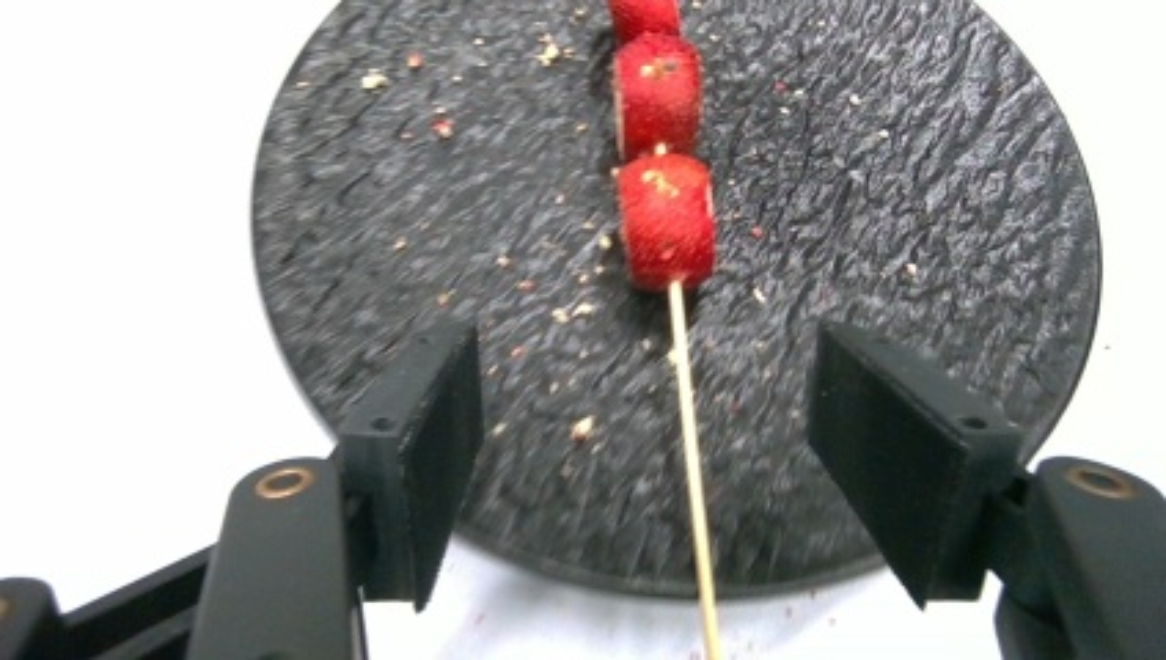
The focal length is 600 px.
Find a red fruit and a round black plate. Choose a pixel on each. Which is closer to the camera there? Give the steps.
Red fruit: at (666, 188), depth ≈ 13.3 cm
Round black plate: at (906, 199), depth ≈ 15.8 cm
Compare the depths: 13.3 < 15.8
Answer: red fruit
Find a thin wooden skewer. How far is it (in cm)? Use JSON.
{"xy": [705, 587], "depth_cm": 10.9}
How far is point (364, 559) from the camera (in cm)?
7.0
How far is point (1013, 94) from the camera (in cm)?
16.1
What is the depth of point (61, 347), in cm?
15.0
